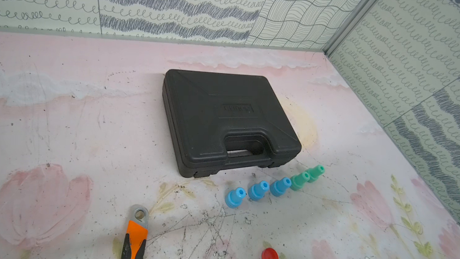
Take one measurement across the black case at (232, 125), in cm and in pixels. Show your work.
Actual span ≈ 18.4 cm
Edges: (225, 73), (238, 167)
Span in pixels = sqrt((238 - 225)^2 + (167 - 73)^2) = 95 px
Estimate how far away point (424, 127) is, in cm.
61.8
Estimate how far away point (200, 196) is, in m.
0.348
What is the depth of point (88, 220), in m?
0.282
